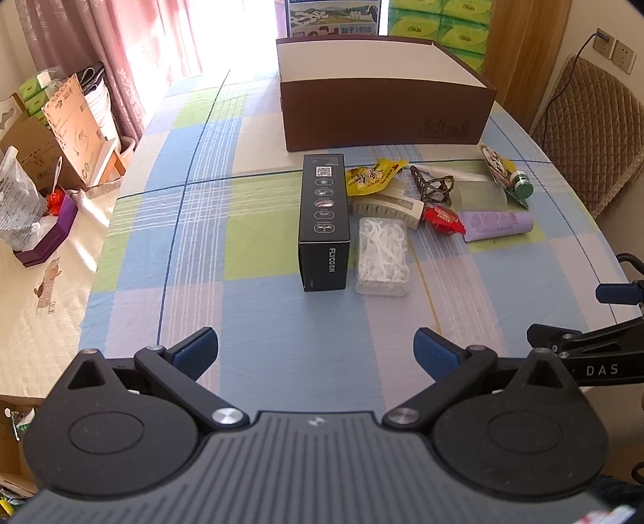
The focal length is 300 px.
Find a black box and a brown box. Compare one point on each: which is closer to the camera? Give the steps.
Black box: pixel (325, 237), depth ≈ 24.8 cm
Brown box: pixel (349, 90), depth ≈ 35.7 cm
Compare the depths: 24.8 < 35.7
Answer: black box
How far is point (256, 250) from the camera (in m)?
0.34
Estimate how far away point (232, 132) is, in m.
0.48
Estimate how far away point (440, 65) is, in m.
0.49
